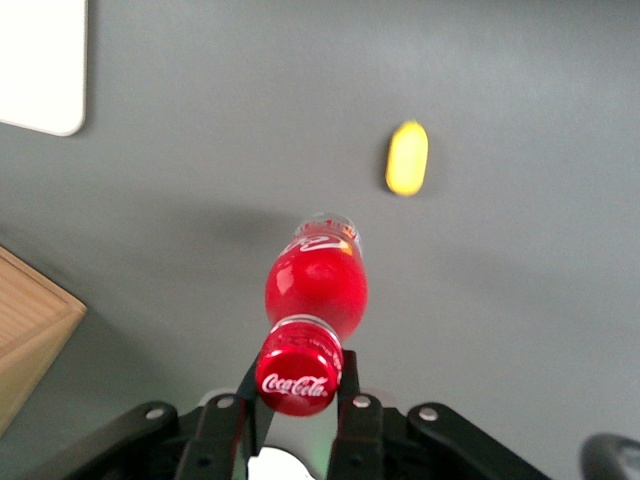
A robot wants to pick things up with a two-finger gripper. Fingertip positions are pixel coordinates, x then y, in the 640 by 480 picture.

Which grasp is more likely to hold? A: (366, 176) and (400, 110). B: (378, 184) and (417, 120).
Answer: B

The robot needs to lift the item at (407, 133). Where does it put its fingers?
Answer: [[379, 155], [430, 159]]

